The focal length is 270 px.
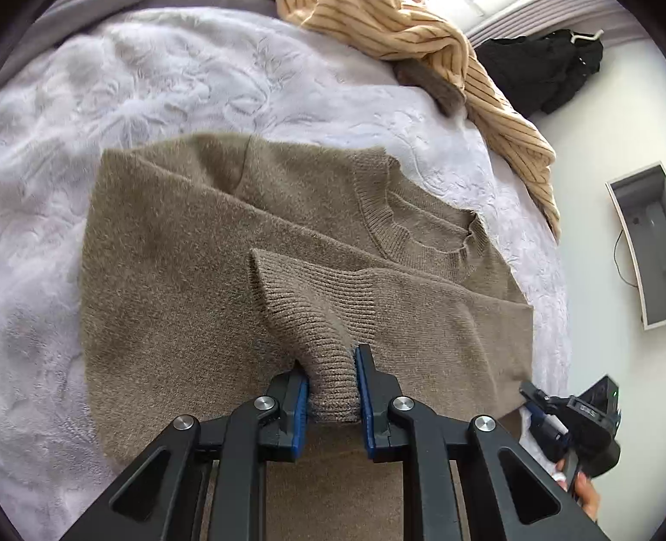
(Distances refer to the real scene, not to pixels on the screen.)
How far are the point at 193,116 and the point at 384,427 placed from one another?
0.201 metres

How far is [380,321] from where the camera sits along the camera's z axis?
0.494 ft

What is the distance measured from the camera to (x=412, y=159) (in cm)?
22.4

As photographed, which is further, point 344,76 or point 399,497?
point 344,76

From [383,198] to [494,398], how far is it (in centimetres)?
22.5

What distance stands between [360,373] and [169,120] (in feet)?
0.609

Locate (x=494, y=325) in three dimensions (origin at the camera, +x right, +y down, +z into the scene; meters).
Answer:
(0.171, 0.056, 0.242)

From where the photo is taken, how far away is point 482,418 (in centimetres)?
6.3

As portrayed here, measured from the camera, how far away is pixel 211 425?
6.7 centimetres

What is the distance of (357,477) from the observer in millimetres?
126

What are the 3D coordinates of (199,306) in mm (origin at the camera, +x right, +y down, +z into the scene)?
(-60, 16, 110)

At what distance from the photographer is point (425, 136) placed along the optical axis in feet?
0.822

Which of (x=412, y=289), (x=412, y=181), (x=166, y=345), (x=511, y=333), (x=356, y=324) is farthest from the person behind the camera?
(x=511, y=333)

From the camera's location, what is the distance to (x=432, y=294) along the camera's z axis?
188mm

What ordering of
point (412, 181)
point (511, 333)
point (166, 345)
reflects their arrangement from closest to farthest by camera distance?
point (166, 345) < point (412, 181) < point (511, 333)

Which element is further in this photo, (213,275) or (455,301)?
(455,301)

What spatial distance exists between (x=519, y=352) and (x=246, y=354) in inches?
13.06

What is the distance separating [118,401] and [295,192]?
14.6 cm

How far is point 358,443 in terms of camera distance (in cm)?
13.0

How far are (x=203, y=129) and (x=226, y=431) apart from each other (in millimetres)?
171

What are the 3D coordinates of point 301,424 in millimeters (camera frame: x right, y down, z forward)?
(-10, 48, 73)

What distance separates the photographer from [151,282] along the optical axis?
99mm

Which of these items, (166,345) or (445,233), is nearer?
(166,345)
